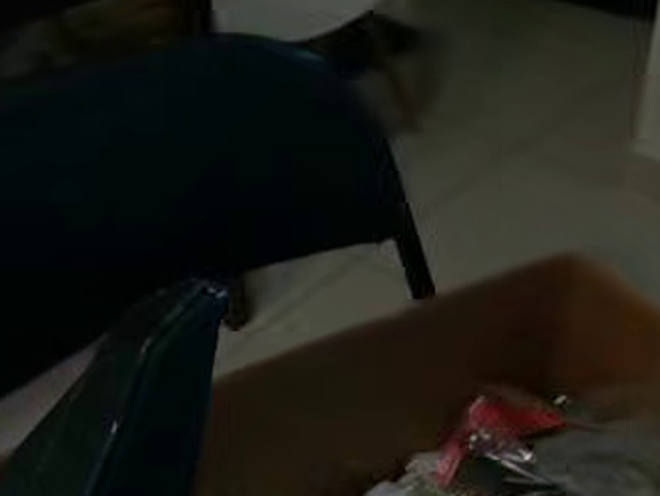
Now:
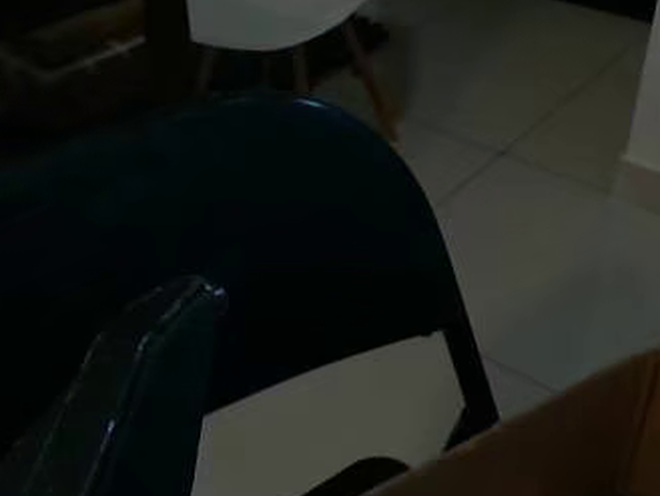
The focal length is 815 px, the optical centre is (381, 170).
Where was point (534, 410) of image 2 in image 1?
[460, 289]
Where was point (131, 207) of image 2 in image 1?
[132, 119]
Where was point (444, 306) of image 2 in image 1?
[395, 219]
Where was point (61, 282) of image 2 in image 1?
[74, 173]
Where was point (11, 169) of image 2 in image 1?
[38, 85]
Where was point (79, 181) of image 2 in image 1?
[91, 96]
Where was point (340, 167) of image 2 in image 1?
[305, 97]
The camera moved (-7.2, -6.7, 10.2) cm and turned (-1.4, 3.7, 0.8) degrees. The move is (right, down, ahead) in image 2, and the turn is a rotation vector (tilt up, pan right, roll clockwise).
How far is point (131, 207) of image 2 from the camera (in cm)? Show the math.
Same point in image 1: (132, 119)
Lens distortion: small
With the camera's turn undone = (132, 119) rotated by (1.4, -3.7, -0.8) degrees = (72, 102)
Shift in y = 102 - 207 = -105 px
Pixels from centre = 102 - 170 = -68 px
Depth = (focal length * move down - pixels from centre * move ahead) / shift = (815 * (-6.7) - (-68) * 10.2) / (-105) = (-5460.5 - (-693.6)) / (-105) = -4766.9 / (-105) = 45.4 cm
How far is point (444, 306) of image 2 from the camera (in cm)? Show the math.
Same point in image 1: (395, 219)
Lens distortion: small
With the camera's turn undone = (395, 219) rotated by (1.4, -3.7, -0.8) degrees = (343, 199)
Shift in y = 199 - 306 = -107 px
Pixels from centre = 199 - 170 = 29 px
Depth = (focal length * move down - pixels from centre * move ahead) / shift = (815 * (-6.7) - 29 * 10.2) / (-107) = (-5460.5 - 295.8) / (-107) = -5756.3 / (-107) = 53.8 cm
